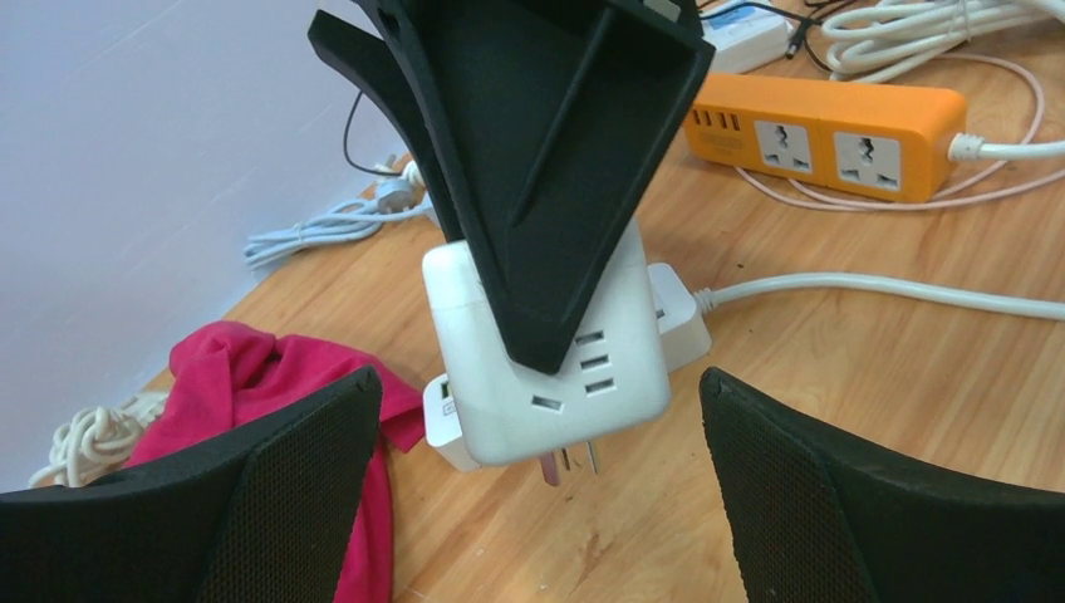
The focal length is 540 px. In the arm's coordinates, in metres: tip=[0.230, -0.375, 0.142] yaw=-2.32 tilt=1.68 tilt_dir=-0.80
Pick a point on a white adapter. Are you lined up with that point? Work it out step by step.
White adapter: pixel (530, 411)
Where the gripper would land if lowered straight down: (539, 374)
Gap right in the image ≈ 0.002 m
Gap up in the image ≈ -0.016 m
Image right, in the arm's axes = (cos(yaw), sin(yaw)) = (cos(-2.32), sin(-2.32)) = (-0.681, -0.732)
Image up, in the arm's axes = (-sin(yaw), cos(yaw)) = (0.732, -0.681)
Move = gap right × image right + gap up × image up = 0.002 × (-0.681, -0.732) + (-0.016) × (0.732, -0.681) = (-0.013, 0.009) m
New position = tip + move = (0.230, -0.375) + (-0.013, 0.009) = (0.217, -0.366) m
Length of the move = √((-0.013)² + 0.009²) = 0.016 m
Lined up (within 0.02 m)? 0.016 < 0.02, so yes
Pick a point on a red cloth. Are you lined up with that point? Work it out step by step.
Red cloth: pixel (245, 371)
Where the gripper would land if lowered straight down: (539, 374)
Gap right in the image ≈ -0.229 m
Gap up in the image ≈ 0.117 m
Image right, in the arm's axes = (cos(yaw), sin(yaw)) = (cos(-2.32), sin(-2.32)) = (-0.681, -0.732)
Image up, in the arm's axes = (-sin(yaw), cos(yaw)) = (0.732, -0.681)
Move = gap right × image right + gap up × image up = -0.229 × (-0.681, -0.732) + 0.117 × (0.732, -0.681) = (0.242, 0.088) m
New position = tip + move = (0.230, -0.375) + (0.242, 0.088) = (0.472, -0.287) m
Length of the move = √(0.242² + 0.088²) = 0.258 m
Lined up (within 0.02 m)? 0.258 ≥ 0.02, so no
